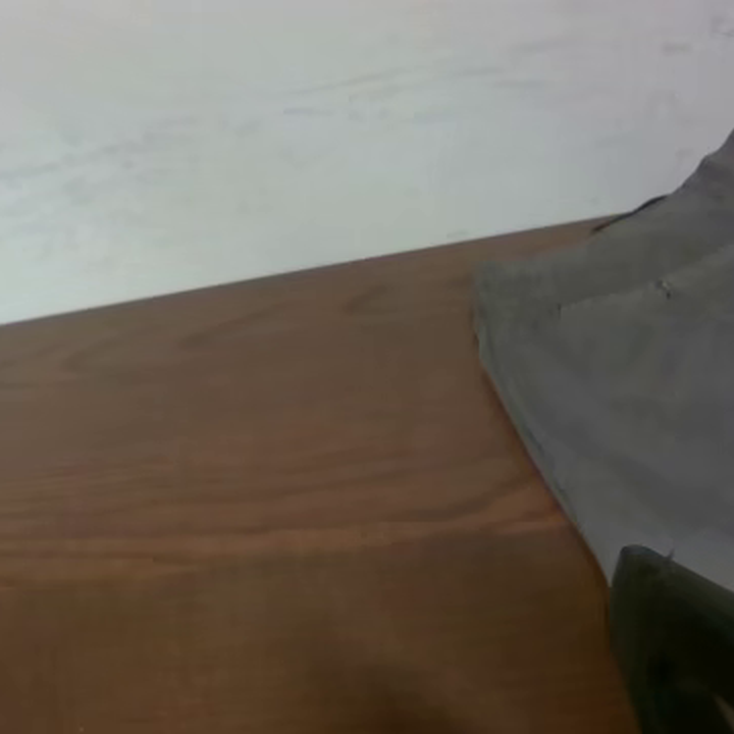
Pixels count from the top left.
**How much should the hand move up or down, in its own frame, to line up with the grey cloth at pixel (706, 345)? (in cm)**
down by 6.1

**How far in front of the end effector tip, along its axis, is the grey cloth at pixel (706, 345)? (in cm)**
24.3

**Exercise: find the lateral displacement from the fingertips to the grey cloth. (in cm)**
right by 22.0

